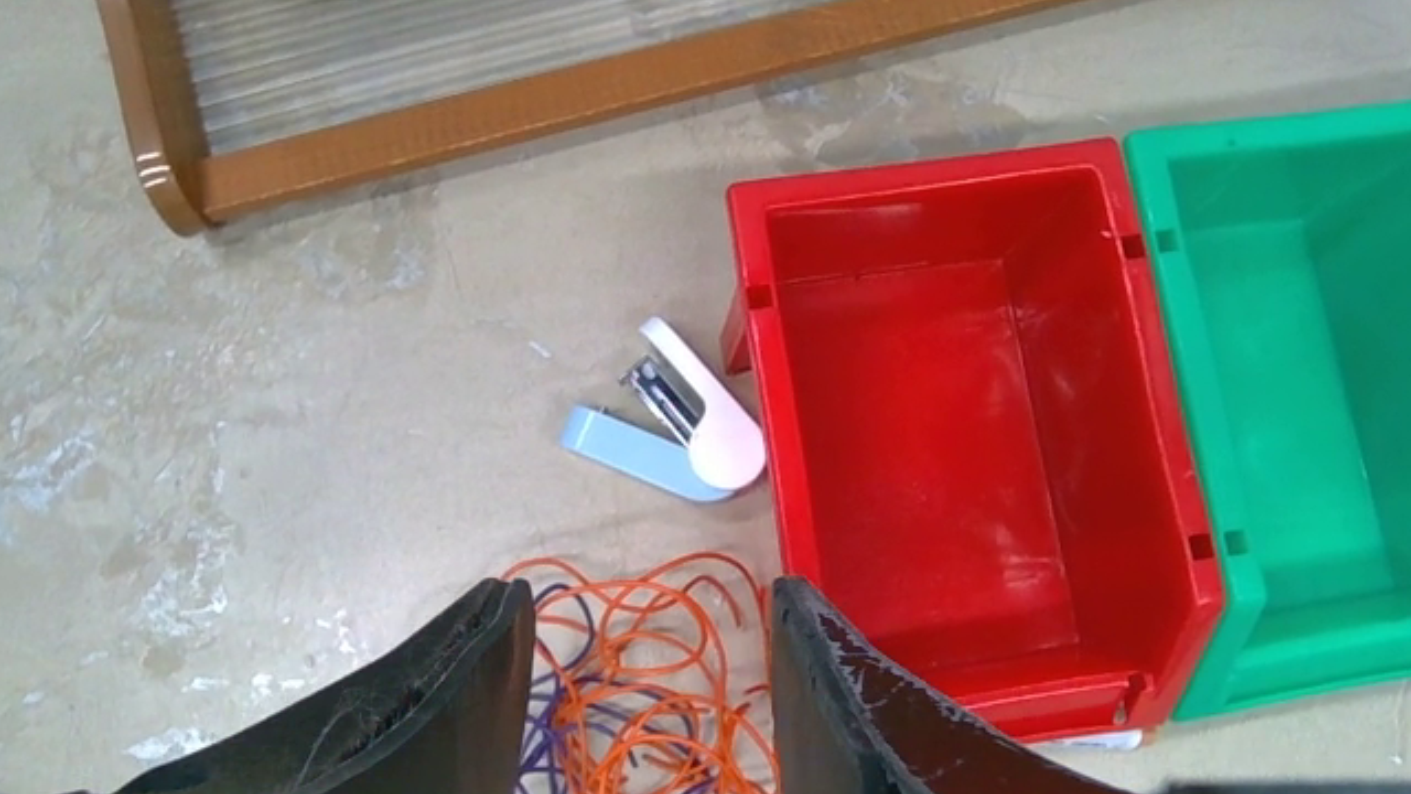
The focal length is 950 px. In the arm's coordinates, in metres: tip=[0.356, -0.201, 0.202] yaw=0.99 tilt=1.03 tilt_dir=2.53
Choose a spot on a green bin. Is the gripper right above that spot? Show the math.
Green bin: at (1407, 486)
Going straight down, the gripper lands at: (643, 616)
Gap right in the image ≈ 0.268 m
Gap up in the image ≈ 0.045 m
Image right, in the arm's axes = (cos(yaw), sin(yaw)) = (cos(0.99), sin(0.99)) = (0.549, 0.836)
Image up, in the arm's axes = (-sin(yaw), cos(yaw)) = (-0.836, 0.549)
Move = gap right · image right + gap up · image up = 0.268 · (0.549, 0.836) + 0.045 · (-0.836, 0.549) = (0.110, 0.249) m
Goal = tip + move = (0.356, -0.201) + (0.110, 0.249) = (0.466, 0.048) m
Distance to move = √(0.110² + 0.249²) = 0.272 m
Lined up (within 0.02 m)? 0.272 ≥ 0.02, so no
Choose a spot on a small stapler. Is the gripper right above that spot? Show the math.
Small stapler: at (706, 462)
Going straight down, the gripper lands at: (643, 616)
Gap right in the image ≈ 0.020 m
Gap up in the image ≈ 0.050 m
Image right, in the arm's axes = (cos(yaw), sin(yaw)) = (cos(0.99), sin(0.99)) = (0.549, 0.836)
Image up, in the arm's axes = (-sin(yaw), cos(yaw)) = (-0.836, 0.549)
Move = gap right · image right + gap up · image up = 0.020 · (0.549, 0.836) + 0.050 · (-0.836, 0.549) = (-0.031, 0.044) m
Goal = tip + move = (0.356, -0.201) + (-0.031, 0.044) = (0.325, -0.157) m
Distance to move = √((-0.031)² + 0.044²) = 0.054 m
Lined up (within 0.02 m)? 0.054 ≥ 0.02, so no
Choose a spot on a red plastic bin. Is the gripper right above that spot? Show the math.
Red plastic bin: at (946, 329)
Going straight down, the gripper lands at: (643, 616)
Gap right in the image ≈ 0.110 m
Gap up in the image ≈ 0.104 m
Image right, in the arm's axes = (cos(yaw), sin(yaw)) = (cos(0.99), sin(0.99)) = (0.549, 0.836)
Image up, in the arm's axes = (-sin(yaw), cos(yaw)) = (-0.836, 0.549)
Move = gap right · image right + gap up · image up = 0.110 · (0.549, 0.836) + 0.104 · (-0.836, 0.549) = (-0.027, 0.149) m
Goal = tip + move = (0.356, -0.201) + (-0.027, 0.149) = (0.329, -0.052) m
Distance to move = √((-0.027)² + 0.149²) = 0.151 m
Lined up (within 0.02 m)? 0.151 ≥ 0.02, so no
